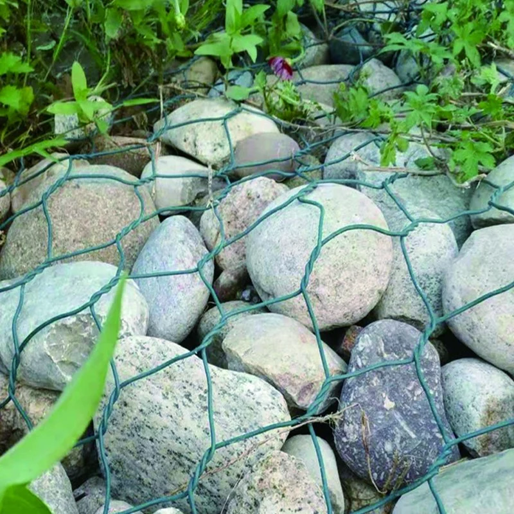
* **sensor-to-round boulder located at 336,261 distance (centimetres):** 133
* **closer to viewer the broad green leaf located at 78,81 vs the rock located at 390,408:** rock
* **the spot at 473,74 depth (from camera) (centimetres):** 158
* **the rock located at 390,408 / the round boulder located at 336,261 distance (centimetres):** 19
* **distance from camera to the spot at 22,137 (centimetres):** 159
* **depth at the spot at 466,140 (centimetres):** 143
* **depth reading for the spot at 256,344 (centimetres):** 126
